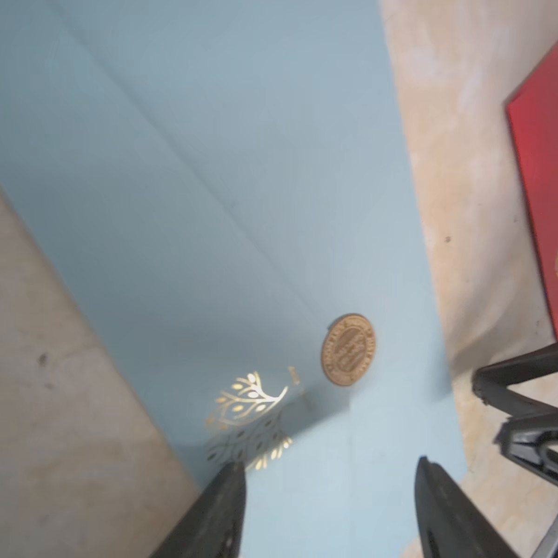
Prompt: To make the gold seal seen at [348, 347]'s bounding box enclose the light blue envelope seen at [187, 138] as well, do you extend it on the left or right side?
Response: left

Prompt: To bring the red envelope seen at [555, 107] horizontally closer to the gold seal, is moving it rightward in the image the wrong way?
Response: yes

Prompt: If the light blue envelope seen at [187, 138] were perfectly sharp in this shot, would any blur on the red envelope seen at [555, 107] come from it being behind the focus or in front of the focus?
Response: behind the focus

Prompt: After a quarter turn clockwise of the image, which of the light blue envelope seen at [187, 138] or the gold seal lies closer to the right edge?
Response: the light blue envelope

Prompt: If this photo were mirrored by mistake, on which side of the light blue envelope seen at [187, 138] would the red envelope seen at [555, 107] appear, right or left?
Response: left

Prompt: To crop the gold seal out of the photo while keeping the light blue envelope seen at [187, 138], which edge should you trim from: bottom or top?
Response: bottom

